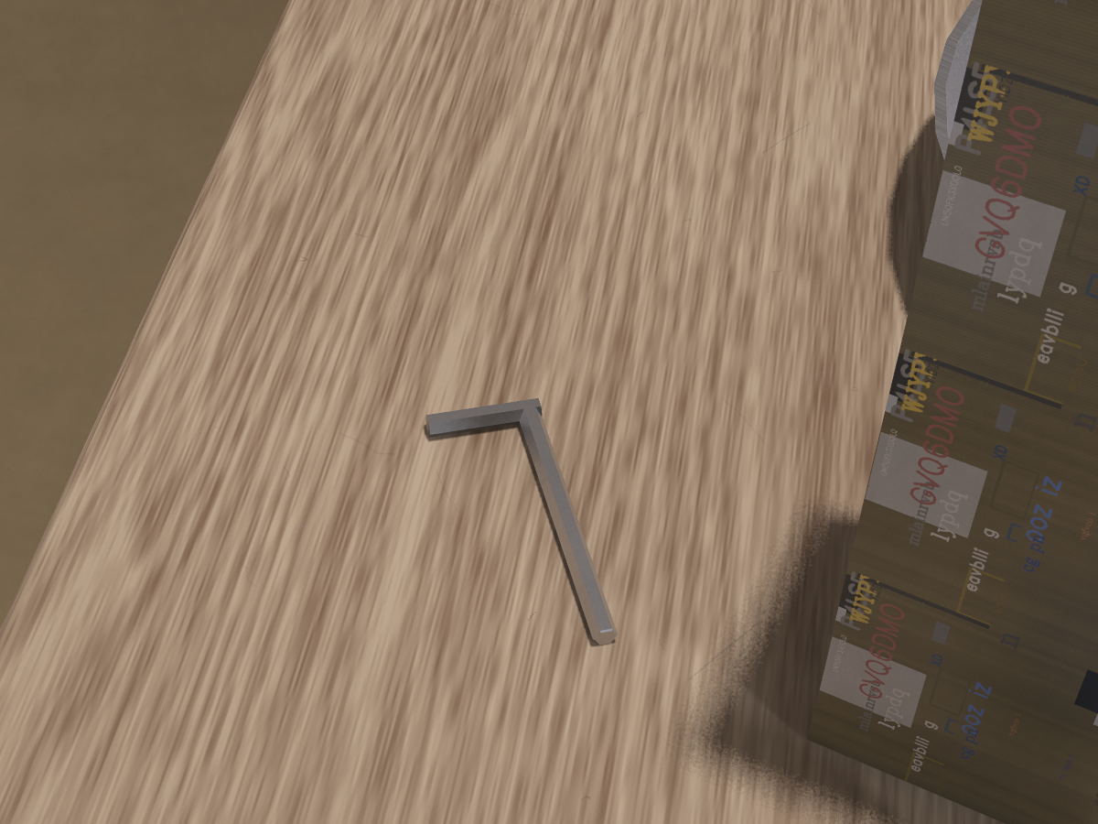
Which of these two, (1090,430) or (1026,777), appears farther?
(1026,777)

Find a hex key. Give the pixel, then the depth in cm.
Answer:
(552, 493), 45.6 cm

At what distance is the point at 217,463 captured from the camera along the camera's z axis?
0.464m

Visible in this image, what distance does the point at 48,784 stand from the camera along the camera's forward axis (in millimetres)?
400

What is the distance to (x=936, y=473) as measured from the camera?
13.69 inches

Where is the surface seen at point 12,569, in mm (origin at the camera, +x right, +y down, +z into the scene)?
(-361, 106, 1311)

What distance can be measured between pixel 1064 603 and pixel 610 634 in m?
0.111

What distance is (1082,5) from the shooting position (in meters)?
0.276

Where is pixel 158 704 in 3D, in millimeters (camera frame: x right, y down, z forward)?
(-83, 62, 415)

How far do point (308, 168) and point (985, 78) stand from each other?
286mm

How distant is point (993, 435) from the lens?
13.21 inches

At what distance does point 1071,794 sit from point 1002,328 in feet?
0.380

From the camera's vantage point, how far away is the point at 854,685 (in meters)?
0.396

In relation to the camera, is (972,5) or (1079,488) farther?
(972,5)

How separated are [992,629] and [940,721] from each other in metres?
0.033

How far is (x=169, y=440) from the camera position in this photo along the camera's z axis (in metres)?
0.469

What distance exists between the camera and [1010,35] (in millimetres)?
284

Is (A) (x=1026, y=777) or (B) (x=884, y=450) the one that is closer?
(B) (x=884, y=450)
